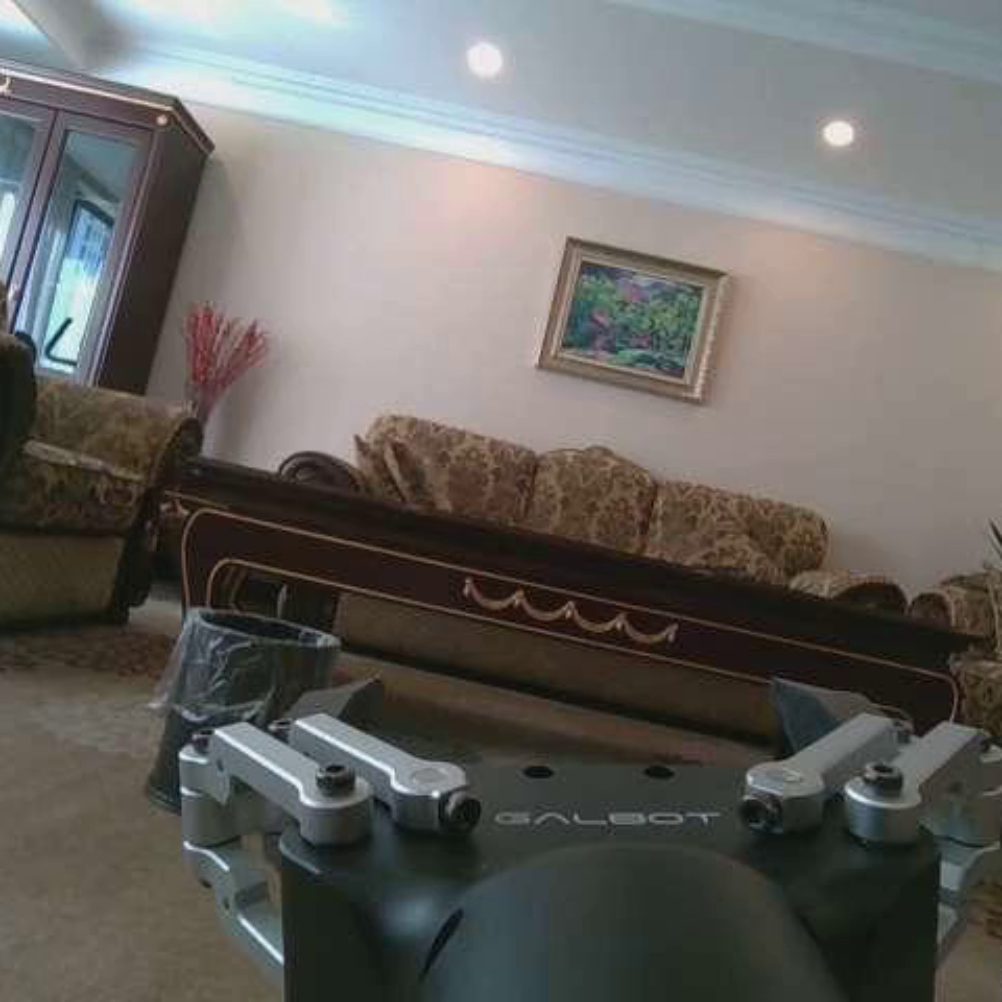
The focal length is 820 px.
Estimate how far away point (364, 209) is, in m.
3.945
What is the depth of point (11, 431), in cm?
169.3
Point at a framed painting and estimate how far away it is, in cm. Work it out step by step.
Pixel: (635, 318)
Edges: (553, 302), (712, 338)
Span in pixels = sqrt((712 - 553)^2 + (338 - 302)^2) = 163 px
Real span: about 77.3 cm
Distance = focal length * real span / span in pixels = 820 * 77.3 / 163 = 388.9 cm
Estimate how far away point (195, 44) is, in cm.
390.6
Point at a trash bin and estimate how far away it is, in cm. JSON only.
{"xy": [241, 666], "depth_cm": 113.2}
